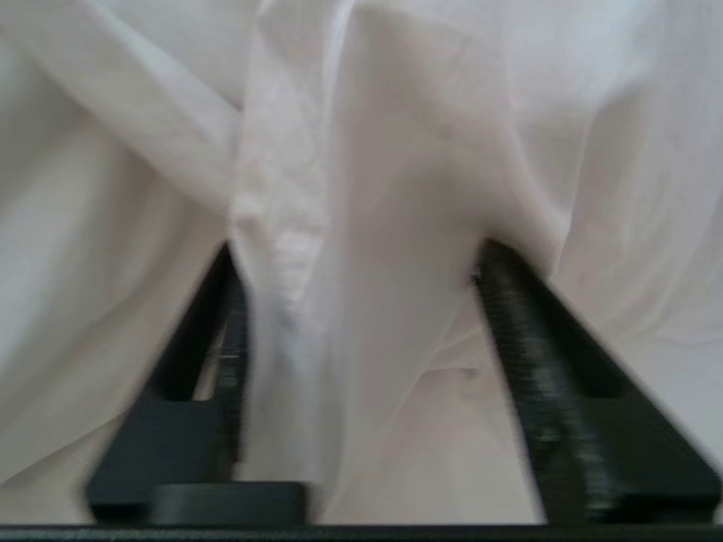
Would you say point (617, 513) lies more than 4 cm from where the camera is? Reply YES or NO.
YES
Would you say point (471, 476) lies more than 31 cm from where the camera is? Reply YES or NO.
NO
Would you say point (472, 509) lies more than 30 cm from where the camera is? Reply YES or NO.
NO
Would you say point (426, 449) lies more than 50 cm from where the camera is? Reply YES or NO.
NO
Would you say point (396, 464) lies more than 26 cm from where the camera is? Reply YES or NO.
NO
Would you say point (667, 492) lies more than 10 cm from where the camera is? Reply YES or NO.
NO
